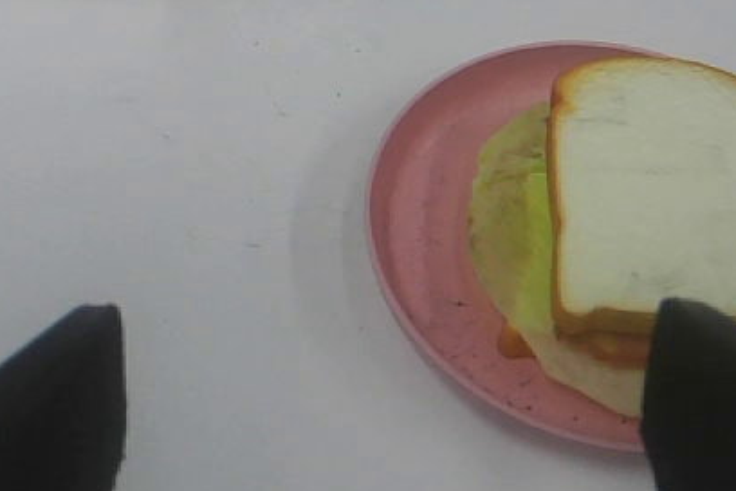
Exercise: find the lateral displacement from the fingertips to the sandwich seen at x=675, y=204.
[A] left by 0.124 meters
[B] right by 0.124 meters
[B]
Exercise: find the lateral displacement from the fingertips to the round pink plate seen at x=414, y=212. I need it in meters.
right by 0.019 meters
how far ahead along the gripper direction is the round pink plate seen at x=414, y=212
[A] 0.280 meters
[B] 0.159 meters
[A]
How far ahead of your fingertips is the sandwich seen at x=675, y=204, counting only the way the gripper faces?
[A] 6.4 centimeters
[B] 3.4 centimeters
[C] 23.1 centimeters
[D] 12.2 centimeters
[C]
